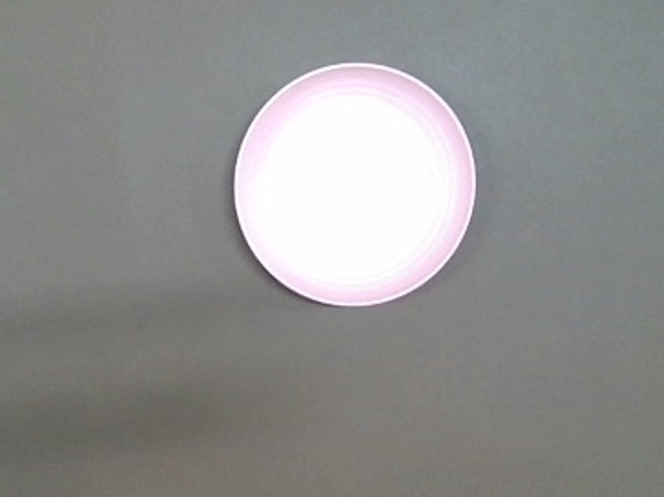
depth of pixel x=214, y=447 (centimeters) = 61.1
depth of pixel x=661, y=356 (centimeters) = 63.7
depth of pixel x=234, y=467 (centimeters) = 61.3
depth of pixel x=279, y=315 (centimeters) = 60.6
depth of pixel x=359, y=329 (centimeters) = 61.2
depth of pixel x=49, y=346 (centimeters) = 59.1
